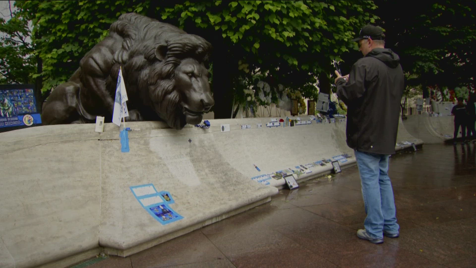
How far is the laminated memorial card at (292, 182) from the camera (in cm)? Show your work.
Edges: (286, 175), (294, 188)
True size ≈ 26.7 cm
Size in pixels = sqrt((294 - 286)^2 + (188 - 175)^2) = 15 px
Focal length ≈ 340 px
Depth = focal length * true size / size in pixels = 340 * 26.7 / 15 = 605.2 cm
